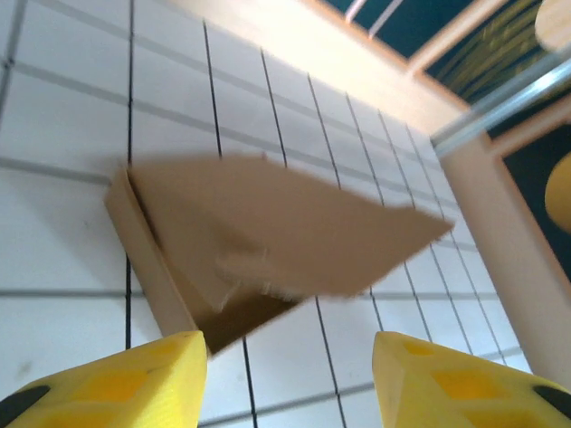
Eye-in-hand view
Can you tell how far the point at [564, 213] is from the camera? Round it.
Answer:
Roughly 68 centimeters.
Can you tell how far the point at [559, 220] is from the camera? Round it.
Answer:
Roughly 68 centimeters.
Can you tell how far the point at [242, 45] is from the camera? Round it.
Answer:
Roughly 55 centimeters.
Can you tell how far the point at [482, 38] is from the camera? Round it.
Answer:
Roughly 63 centimeters.
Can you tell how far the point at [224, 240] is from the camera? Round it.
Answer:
Roughly 21 centimeters.
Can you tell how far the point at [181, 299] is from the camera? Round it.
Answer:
Roughly 25 centimeters.
